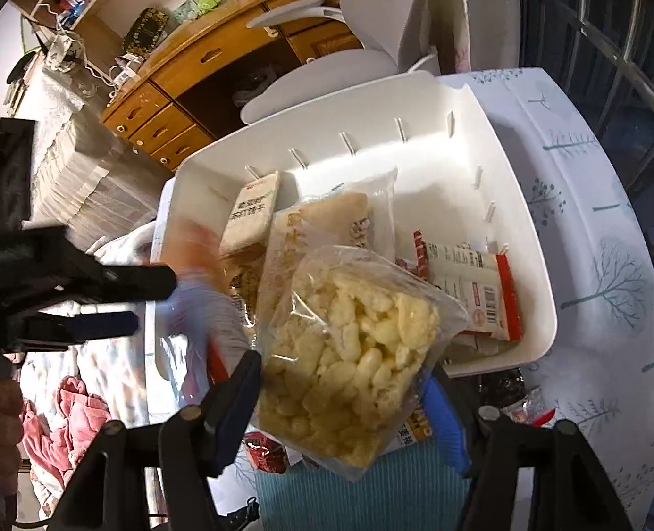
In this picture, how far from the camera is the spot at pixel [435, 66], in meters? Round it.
Depth: 0.41 m.

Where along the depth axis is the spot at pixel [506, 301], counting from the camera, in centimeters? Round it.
The camera is 18 cm from the spot at pixel [506, 301].

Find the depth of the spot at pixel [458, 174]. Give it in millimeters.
Roughly 259 mm from the viewpoint.

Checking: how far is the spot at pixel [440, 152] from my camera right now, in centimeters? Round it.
Around 27 cm.

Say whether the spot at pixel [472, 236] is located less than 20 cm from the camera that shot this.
No

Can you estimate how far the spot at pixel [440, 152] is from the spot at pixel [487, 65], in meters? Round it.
Just about 0.29 m.

